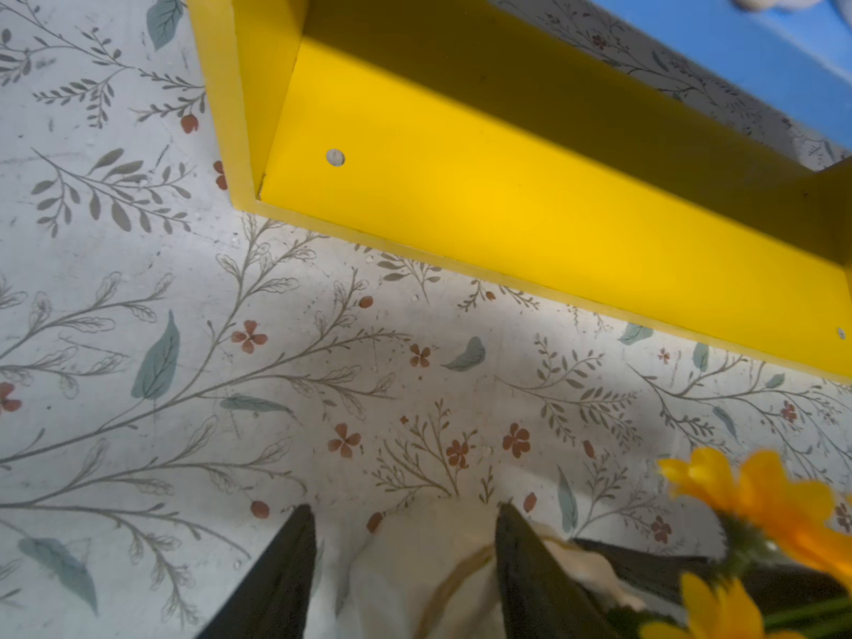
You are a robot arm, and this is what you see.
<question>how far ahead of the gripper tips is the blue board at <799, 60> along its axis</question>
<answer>roughly 38 millimetres</answer>
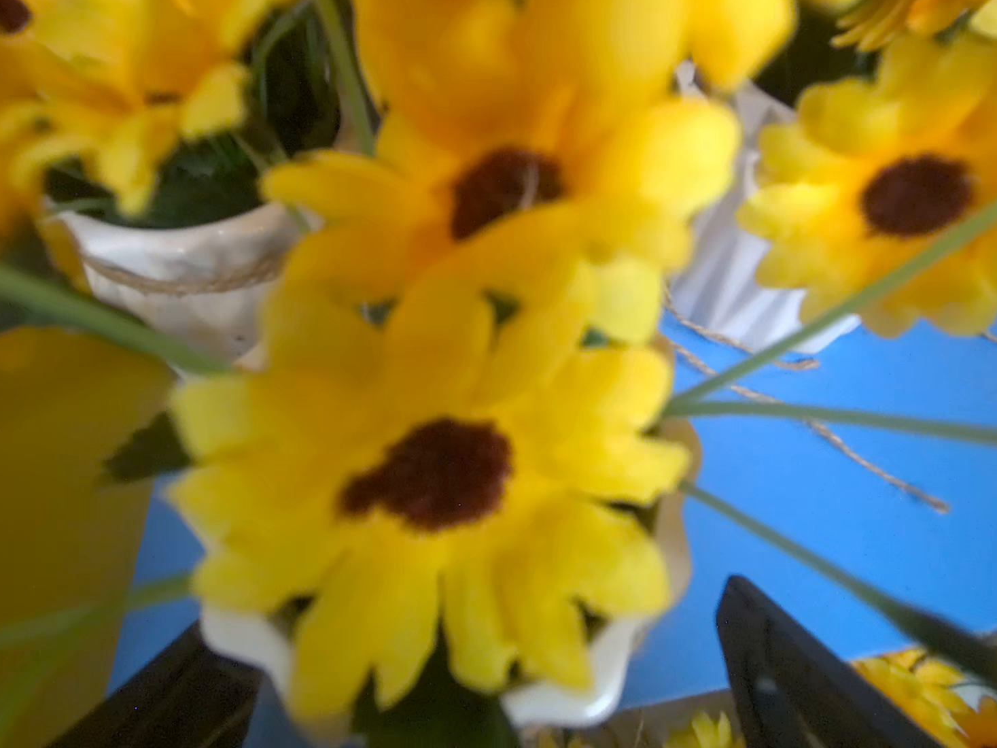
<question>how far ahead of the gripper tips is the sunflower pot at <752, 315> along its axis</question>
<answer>roughly 91 millimetres</answer>
